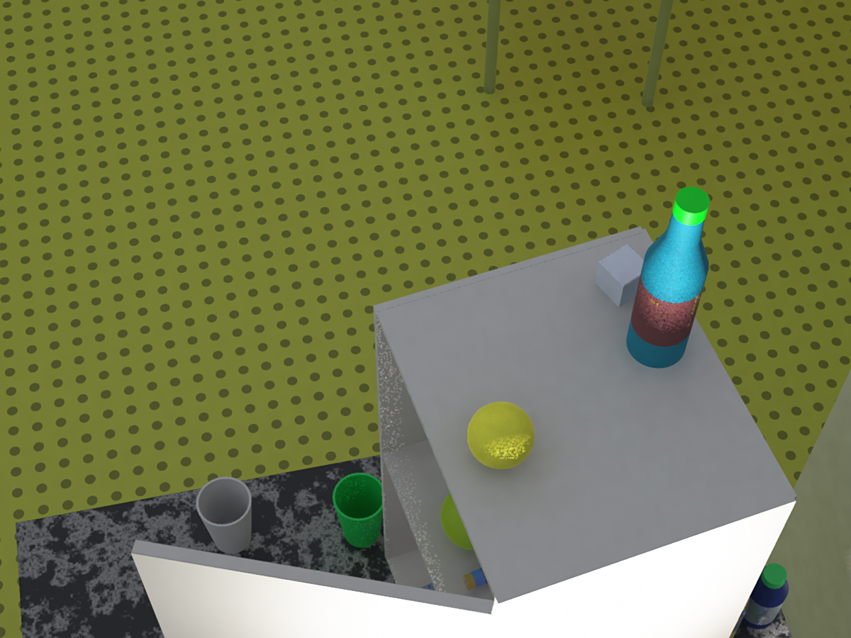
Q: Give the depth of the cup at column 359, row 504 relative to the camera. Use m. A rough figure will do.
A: 2.0 m.
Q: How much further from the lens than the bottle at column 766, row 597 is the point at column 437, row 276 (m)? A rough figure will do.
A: 1.3 m.
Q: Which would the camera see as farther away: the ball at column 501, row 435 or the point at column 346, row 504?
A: The point at column 346, row 504.
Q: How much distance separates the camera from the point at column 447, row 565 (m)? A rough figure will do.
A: 1.6 m.
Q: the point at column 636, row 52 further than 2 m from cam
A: Yes.
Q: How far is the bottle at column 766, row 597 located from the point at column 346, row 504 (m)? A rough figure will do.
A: 0.6 m.
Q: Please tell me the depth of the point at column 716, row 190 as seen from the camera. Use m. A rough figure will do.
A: 3.3 m.
